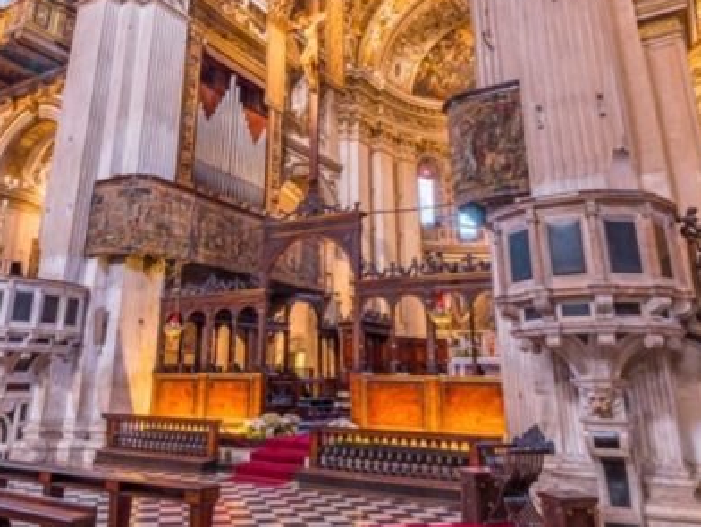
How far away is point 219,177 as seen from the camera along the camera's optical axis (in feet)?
38.8

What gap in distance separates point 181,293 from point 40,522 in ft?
26.0

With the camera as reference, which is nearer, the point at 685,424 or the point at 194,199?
the point at 685,424

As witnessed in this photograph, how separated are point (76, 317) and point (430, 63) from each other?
14.3m

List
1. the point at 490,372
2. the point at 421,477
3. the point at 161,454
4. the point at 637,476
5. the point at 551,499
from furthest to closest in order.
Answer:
the point at 490,372 → the point at 161,454 → the point at 421,477 → the point at 637,476 → the point at 551,499

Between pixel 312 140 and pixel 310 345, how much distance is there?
4.96 meters

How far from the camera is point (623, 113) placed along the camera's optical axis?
5.43 m

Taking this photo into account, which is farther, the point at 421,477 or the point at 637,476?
the point at 421,477

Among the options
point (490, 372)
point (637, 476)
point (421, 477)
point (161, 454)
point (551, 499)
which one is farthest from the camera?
point (490, 372)

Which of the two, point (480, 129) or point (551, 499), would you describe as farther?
point (480, 129)

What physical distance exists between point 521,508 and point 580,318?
142 centimetres

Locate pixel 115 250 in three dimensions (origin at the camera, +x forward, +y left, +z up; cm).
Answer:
(903, 357, 25)

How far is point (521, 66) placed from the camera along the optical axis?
581 cm

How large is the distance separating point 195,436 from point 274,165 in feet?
22.5

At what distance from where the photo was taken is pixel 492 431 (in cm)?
768

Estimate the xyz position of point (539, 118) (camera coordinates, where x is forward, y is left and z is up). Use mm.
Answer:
(5642, -1772, 1405)

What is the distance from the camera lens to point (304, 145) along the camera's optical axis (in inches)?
580

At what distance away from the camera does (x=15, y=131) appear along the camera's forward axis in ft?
41.4

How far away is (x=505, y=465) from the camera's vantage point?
480 centimetres

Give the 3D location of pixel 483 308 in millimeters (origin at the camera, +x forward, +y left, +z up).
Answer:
(16974, -3566, -1051)

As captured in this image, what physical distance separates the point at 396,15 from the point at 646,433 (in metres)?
15.3

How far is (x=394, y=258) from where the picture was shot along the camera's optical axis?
16496mm

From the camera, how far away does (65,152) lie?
9590 millimetres
